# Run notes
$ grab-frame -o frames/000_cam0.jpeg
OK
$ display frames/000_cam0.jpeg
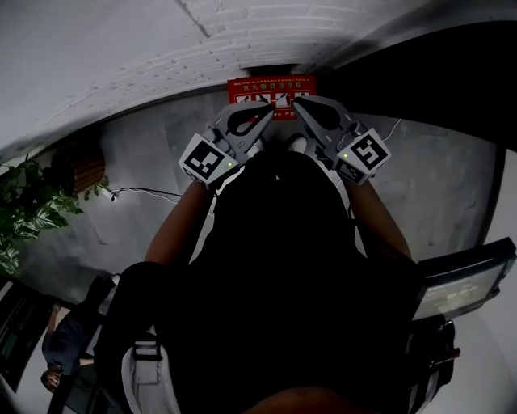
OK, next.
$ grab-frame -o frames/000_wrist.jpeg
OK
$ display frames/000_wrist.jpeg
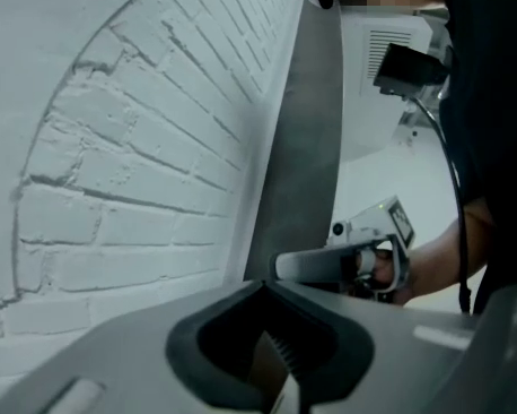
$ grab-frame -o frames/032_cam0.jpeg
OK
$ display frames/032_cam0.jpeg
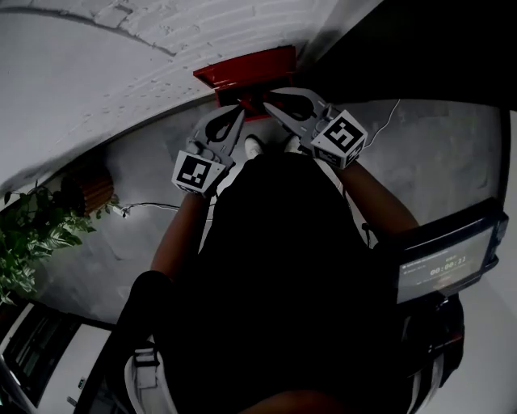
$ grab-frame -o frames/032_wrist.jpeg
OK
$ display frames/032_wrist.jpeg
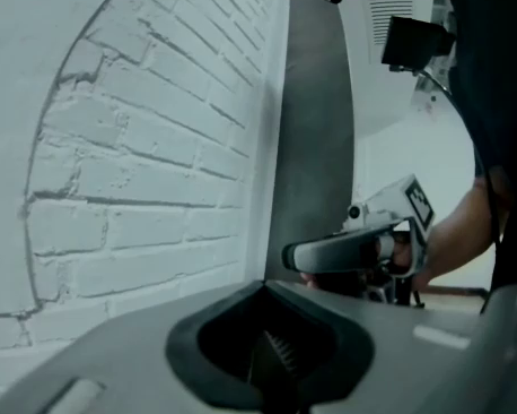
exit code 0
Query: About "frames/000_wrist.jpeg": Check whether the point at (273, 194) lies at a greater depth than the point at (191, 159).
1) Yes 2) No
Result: 1
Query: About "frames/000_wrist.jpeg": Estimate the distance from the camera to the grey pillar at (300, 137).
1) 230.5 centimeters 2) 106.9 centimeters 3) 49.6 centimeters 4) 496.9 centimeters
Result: 3
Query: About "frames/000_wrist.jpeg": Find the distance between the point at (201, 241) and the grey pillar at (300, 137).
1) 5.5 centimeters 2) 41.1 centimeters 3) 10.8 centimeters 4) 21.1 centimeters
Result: 2
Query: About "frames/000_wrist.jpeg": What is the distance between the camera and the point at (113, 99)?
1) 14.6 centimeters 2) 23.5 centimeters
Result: 1
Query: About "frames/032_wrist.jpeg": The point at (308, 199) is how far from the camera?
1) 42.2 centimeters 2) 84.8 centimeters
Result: 1
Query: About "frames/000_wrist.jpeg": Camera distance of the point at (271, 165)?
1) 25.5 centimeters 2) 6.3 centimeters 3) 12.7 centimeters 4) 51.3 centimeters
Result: 4
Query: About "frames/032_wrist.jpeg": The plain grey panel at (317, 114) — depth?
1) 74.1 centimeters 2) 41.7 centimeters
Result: 2
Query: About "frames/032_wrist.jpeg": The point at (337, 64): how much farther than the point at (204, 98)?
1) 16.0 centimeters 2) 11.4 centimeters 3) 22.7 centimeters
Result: 2
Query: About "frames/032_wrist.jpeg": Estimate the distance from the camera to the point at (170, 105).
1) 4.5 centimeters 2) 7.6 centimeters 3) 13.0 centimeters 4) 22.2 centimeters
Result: 4
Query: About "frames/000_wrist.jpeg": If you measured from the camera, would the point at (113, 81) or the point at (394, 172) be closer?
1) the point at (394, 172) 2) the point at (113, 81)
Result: 2
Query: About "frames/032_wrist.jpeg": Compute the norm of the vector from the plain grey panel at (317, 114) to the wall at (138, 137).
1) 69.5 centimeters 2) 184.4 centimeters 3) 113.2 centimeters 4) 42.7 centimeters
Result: 4
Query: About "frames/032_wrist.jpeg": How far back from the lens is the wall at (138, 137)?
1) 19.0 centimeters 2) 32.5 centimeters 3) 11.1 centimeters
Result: 1
